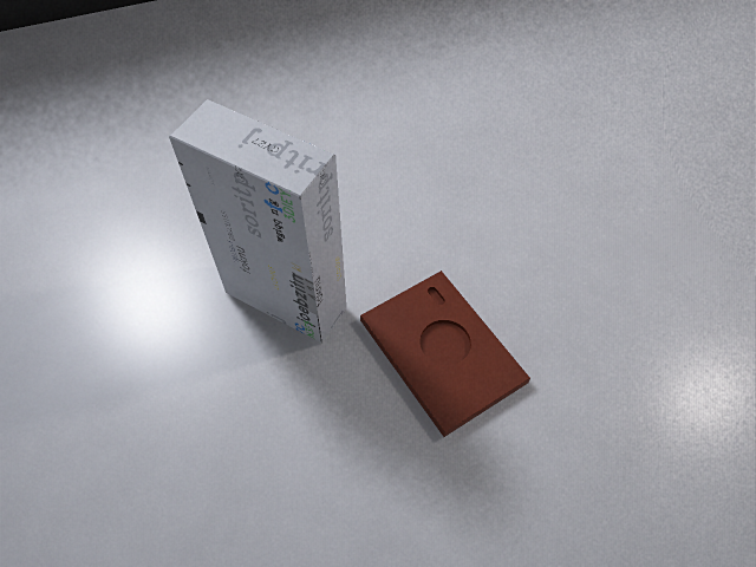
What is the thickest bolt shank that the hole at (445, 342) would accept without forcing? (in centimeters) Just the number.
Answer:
4
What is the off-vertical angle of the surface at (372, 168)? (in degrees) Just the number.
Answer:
90
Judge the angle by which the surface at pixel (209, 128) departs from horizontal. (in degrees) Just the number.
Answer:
0
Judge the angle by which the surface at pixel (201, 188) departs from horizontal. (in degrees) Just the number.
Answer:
90
